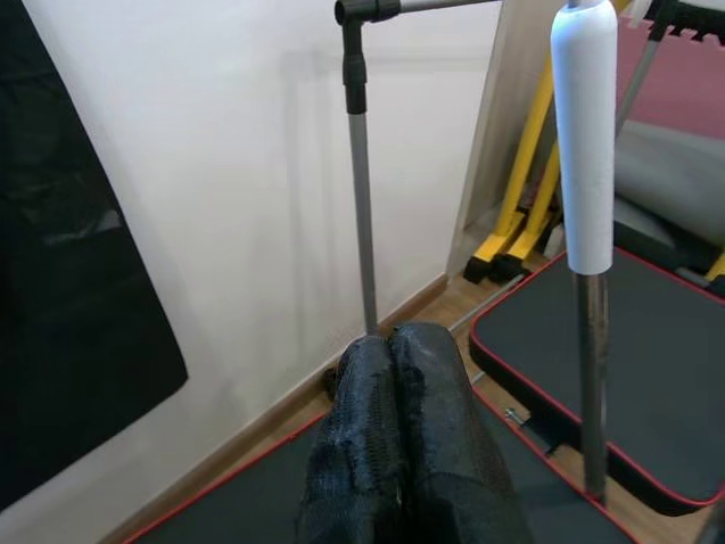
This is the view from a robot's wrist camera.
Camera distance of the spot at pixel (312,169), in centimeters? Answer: 65.6 cm
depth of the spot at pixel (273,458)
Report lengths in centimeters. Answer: 43.2 cm
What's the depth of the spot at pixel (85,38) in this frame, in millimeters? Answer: 372 mm
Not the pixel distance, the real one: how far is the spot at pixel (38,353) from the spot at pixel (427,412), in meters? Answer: 0.459 m
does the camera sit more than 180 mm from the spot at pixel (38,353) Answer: yes
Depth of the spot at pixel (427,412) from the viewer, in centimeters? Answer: 6.9 cm
